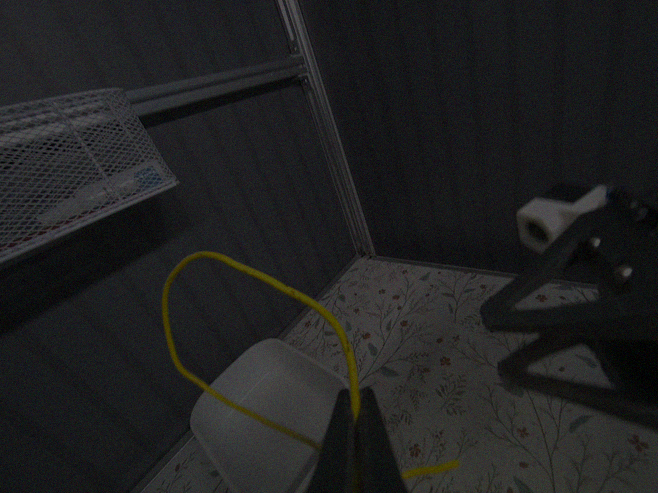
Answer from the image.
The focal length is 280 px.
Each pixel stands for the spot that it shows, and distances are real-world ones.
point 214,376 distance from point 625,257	60.2cm
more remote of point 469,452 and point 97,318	Point 97,318
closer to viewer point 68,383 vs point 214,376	Point 68,383
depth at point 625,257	11.4cm
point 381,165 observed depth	63.6cm
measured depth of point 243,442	43.1cm
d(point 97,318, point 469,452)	51.9cm
